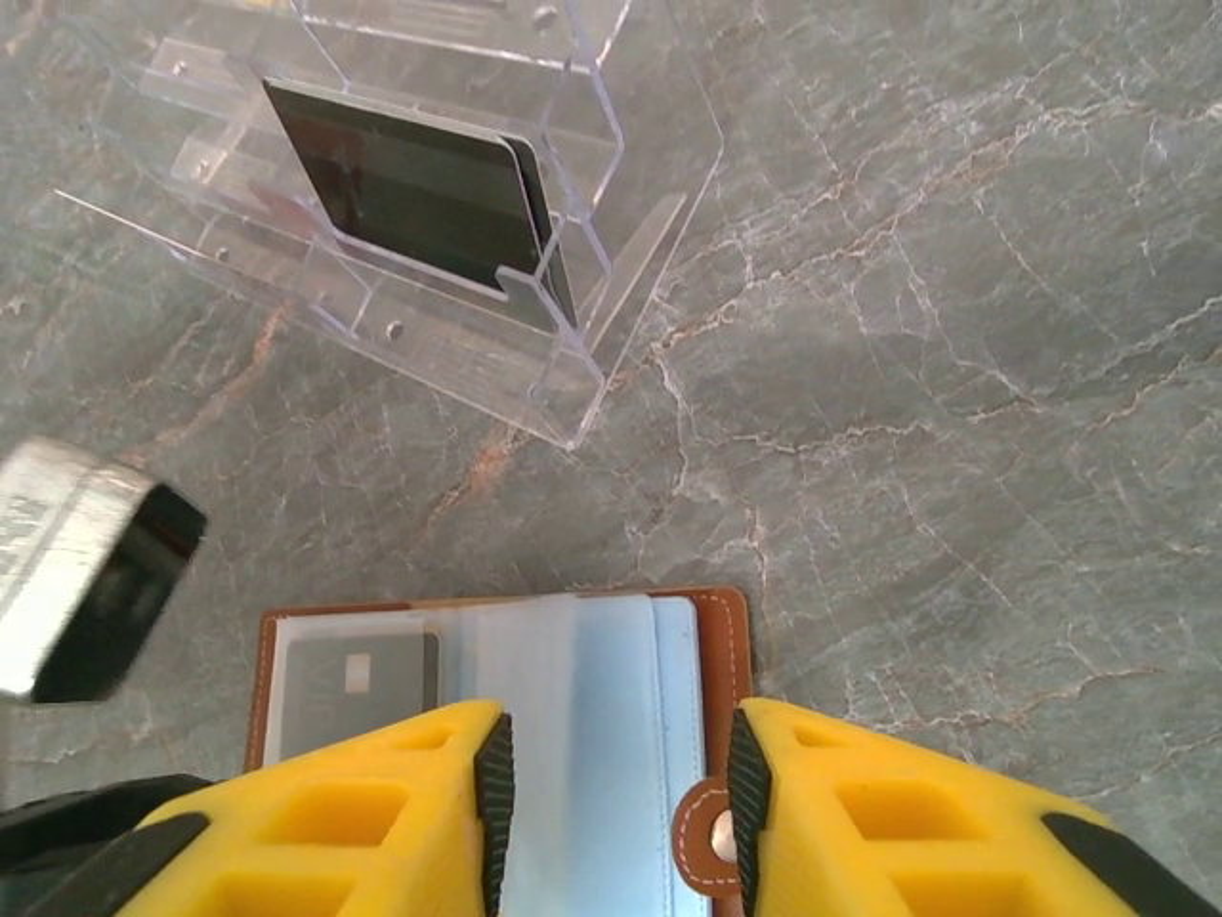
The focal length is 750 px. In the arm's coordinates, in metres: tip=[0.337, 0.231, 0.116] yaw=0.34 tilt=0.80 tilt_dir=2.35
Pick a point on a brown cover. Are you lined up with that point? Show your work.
Brown cover: at (718, 602)
Where the gripper would land if lowered vertically: (785, 690)
Offset right in the image ≈ -0.015 m
Offset up in the image ≈ 0.021 m
Image right, in the arm's axes = (cos(yaw), sin(yaw)) = (cos(0.34), sin(0.34)) = (0.943, 0.333)
Image up, in the arm's axes = (-sin(yaw), cos(yaw)) = (-0.333, 0.943)
Move = offset right · image right + offset up · image up = -0.015 · (0.943, 0.333) + 0.021 · (-0.333, 0.943) = (-0.021, 0.015) m
New position = tip + move = (0.337, 0.231) + (-0.021, 0.015) = (0.316, 0.246) m
Distance to move = √((-0.021)² + 0.015²) = 0.026 m
Lined up (within 0.02 m)? 0.026 ≥ 0.02, so no
